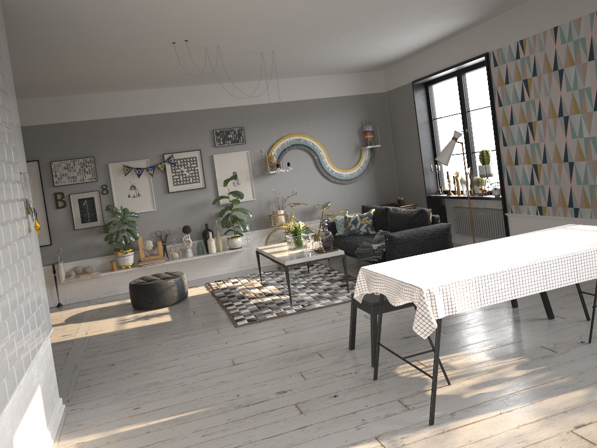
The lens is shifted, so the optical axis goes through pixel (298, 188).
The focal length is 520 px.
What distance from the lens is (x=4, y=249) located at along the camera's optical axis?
9.19 ft

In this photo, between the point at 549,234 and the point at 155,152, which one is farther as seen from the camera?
the point at 155,152

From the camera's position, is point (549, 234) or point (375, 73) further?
point (375, 73)

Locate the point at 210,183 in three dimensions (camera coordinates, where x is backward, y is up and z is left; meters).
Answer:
(-8.16, 0.08, 1.39)

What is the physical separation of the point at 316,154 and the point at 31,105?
14.3 feet

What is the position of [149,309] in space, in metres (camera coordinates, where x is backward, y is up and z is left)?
(-6.50, -1.52, 1.88)

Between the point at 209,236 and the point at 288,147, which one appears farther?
the point at 288,147

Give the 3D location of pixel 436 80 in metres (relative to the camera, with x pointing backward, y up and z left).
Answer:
(-7.91, 1.66, -2.12)

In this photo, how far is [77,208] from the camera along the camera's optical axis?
24.8 ft

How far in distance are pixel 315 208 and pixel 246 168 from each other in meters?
1.30

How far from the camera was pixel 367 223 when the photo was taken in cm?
757

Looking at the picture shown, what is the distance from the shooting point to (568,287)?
199 inches

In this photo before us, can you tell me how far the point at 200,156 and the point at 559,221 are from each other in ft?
16.7

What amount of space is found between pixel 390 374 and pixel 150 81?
5.36 metres

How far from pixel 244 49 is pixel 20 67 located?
2469mm

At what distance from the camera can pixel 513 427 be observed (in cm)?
276

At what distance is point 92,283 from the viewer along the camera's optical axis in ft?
25.0

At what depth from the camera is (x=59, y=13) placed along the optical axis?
413 centimetres

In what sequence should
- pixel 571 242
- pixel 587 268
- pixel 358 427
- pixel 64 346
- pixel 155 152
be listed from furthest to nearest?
1. pixel 155 152
2. pixel 64 346
3. pixel 571 242
4. pixel 587 268
5. pixel 358 427

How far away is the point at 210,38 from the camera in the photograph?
5451mm

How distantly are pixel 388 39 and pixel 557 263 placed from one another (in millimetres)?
4296

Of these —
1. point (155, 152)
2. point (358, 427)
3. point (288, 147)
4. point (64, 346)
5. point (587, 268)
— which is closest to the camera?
point (358, 427)

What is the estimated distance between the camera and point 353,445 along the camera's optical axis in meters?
2.78
